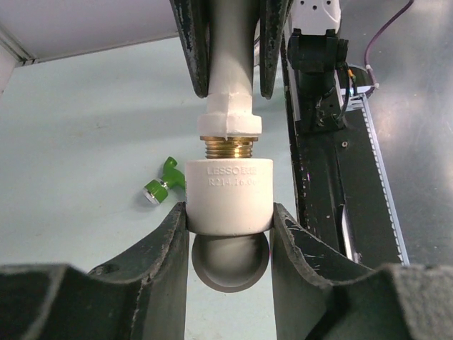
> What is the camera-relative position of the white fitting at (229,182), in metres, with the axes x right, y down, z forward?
(-0.004, 0.004, 0.115)
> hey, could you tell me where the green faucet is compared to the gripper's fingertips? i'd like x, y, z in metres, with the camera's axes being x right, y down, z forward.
(-0.133, 0.008, 0.362)
